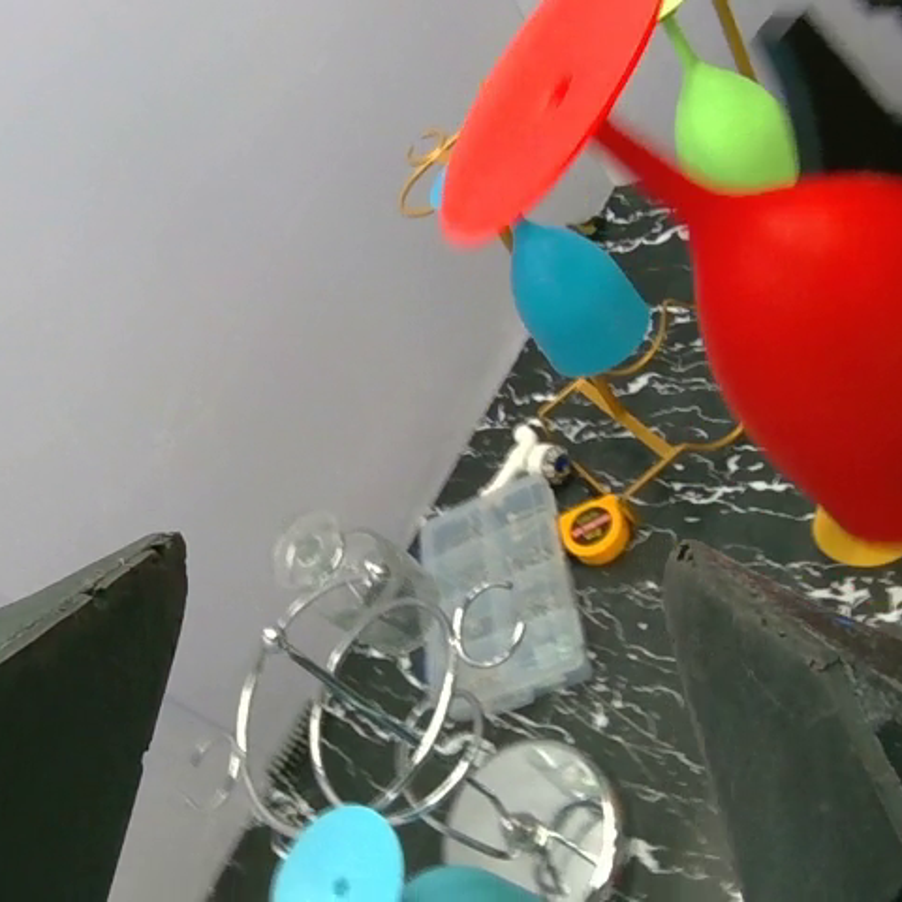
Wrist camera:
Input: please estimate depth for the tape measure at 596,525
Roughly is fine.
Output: Approx. 71 centimetres
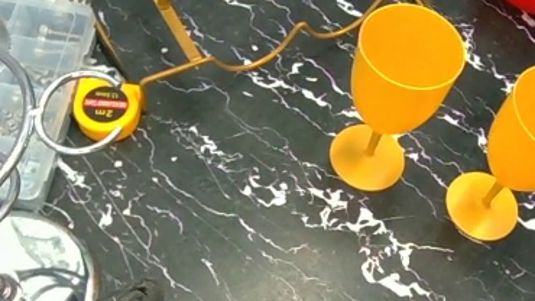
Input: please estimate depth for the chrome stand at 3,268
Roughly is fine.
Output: Approx. 49 centimetres
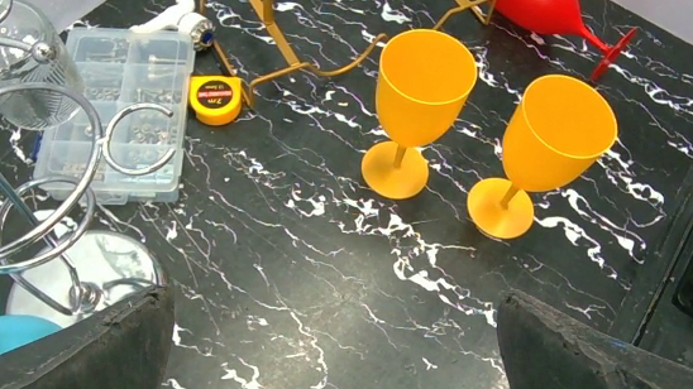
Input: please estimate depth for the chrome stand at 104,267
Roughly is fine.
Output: Approx. 51 centimetres
